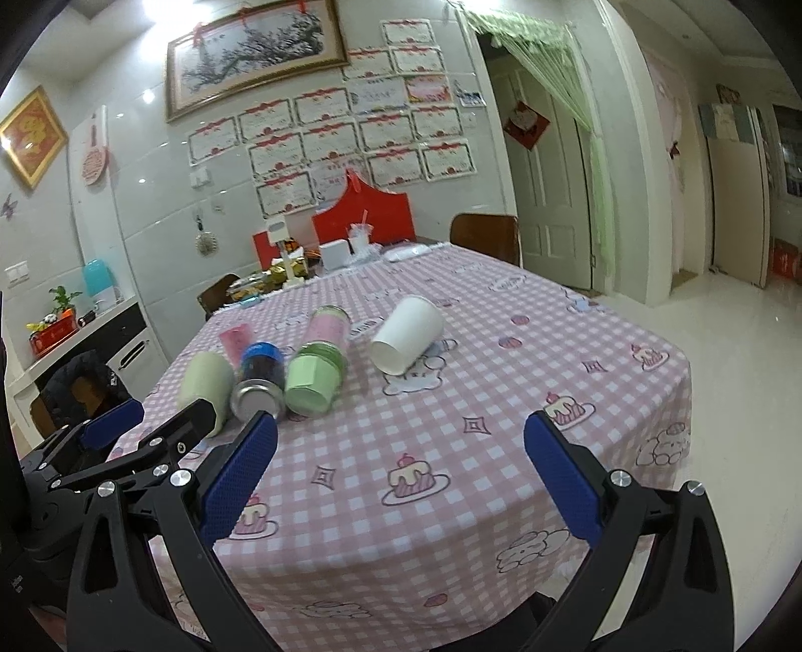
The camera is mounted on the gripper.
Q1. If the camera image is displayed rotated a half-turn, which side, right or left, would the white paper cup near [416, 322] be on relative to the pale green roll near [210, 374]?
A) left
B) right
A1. A) left

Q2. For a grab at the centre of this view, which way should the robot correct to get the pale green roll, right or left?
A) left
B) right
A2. A) left

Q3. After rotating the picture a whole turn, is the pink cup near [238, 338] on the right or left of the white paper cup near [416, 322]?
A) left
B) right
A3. A) left

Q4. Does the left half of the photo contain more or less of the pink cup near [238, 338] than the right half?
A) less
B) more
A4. B) more

